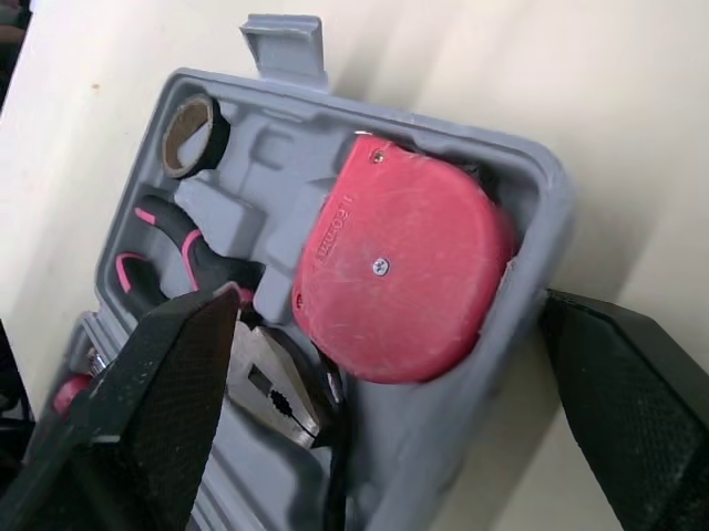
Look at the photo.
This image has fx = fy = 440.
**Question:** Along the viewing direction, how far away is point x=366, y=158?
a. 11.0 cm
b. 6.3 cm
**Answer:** a

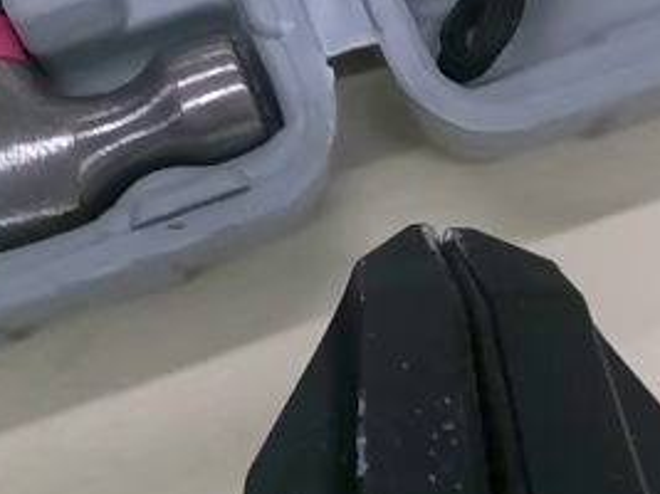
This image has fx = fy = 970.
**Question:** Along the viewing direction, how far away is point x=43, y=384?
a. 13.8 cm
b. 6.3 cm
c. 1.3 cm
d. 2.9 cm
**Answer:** a

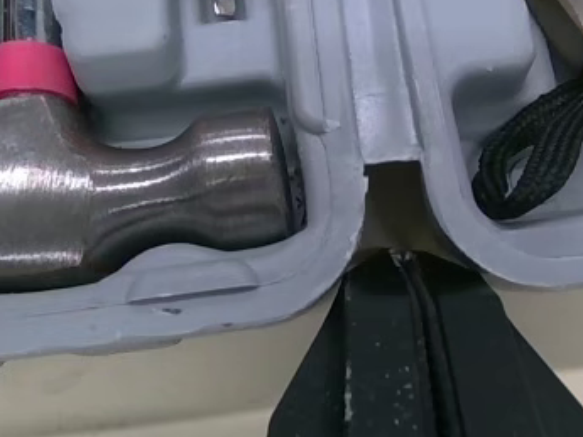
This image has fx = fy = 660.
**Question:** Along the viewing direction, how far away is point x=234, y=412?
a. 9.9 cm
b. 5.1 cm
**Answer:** a

